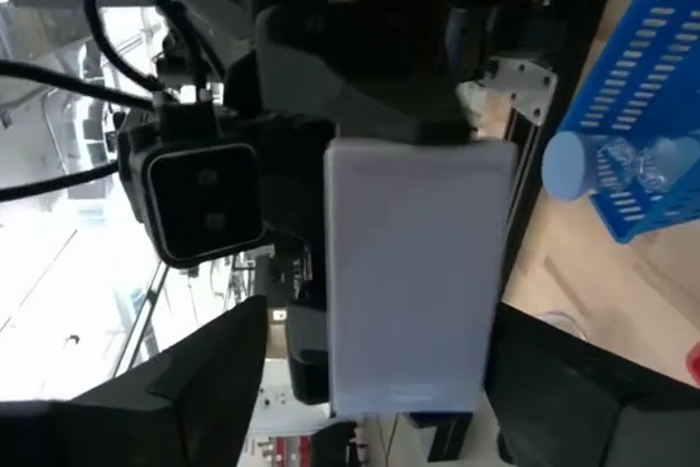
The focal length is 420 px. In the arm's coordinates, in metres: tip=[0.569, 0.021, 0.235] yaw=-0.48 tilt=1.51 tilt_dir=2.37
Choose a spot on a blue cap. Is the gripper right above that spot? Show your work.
Blue cap: at (587, 161)
Where the gripper would land: right of the image
Offset right in the image ~ -0.131 m
Offset up in the image ~ 0.055 m
Image right, in the arm's axes = (cos(yaw), sin(yaw)) = (cos(-0.48), sin(-0.48)) = (0.887, -0.462)
Image up, in the arm's axes = (-sin(yaw), cos(yaw)) = (0.462, 0.887)
Move = offset right * image right + offset up * image up = -0.131 * (0.887, -0.462) + 0.055 * (0.462, 0.887) = (-0.091, 0.109) m
New position = tip + move = (0.569, 0.021) + (-0.091, 0.109) = (0.478, 0.130) m
Length of the move = sqrt((-0.091)**2 + 0.109**2) = 0.142 m
Lined up (within 0.02 m)? 0.142 >= 0.02, so no
